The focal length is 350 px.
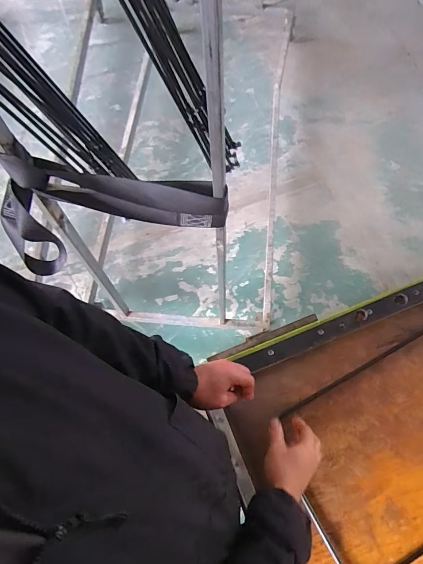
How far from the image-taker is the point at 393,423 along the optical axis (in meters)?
0.633

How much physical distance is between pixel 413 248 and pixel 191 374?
4.918ft

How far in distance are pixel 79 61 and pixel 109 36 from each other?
0.337 meters

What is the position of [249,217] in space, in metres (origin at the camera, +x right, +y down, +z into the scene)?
(0.199, -0.304, 1.780)

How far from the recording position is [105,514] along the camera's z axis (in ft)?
0.717

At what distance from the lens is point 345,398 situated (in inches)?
26.29

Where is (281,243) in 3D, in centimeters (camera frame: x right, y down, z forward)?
(34.3, -17.6, 169.5)

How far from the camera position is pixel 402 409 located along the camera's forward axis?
64.4 cm

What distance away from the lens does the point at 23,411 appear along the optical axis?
22.8 cm

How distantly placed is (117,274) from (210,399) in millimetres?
1248

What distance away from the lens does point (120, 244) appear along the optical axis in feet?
5.868

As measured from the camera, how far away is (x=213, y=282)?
1643 mm

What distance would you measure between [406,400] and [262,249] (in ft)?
3.676

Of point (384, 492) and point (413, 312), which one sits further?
point (413, 312)

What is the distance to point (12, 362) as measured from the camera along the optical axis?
252 mm

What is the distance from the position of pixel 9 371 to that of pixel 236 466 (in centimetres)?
51.0

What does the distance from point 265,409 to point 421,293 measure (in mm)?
437

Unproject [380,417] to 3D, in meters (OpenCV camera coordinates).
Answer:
(0.342, 0.274, 0.640)

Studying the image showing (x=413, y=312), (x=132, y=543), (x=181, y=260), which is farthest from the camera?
(x=181, y=260)

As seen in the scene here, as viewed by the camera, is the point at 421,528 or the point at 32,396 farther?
the point at 421,528

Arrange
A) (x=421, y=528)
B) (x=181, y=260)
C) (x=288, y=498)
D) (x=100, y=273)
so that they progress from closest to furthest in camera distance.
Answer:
(x=288, y=498)
(x=421, y=528)
(x=100, y=273)
(x=181, y=260)

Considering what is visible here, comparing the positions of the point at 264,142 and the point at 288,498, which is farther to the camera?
the point at 264,142

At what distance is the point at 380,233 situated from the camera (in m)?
1.665
